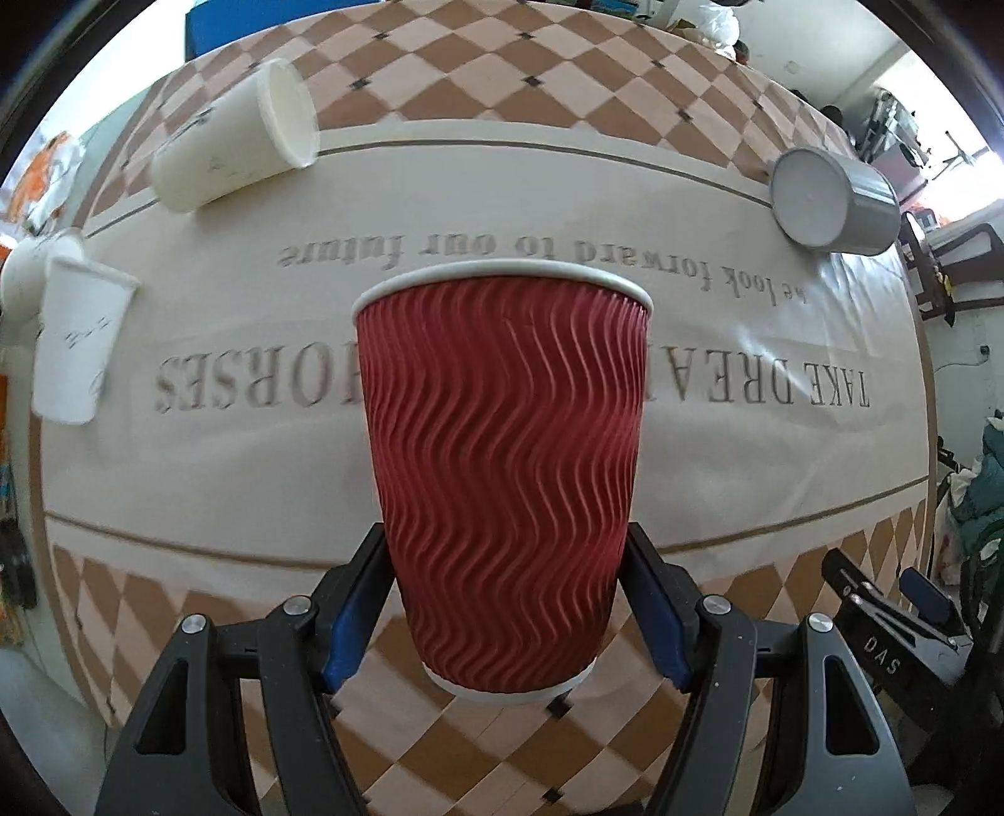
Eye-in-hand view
the red ripple paper cup width (real) (m): 0.060
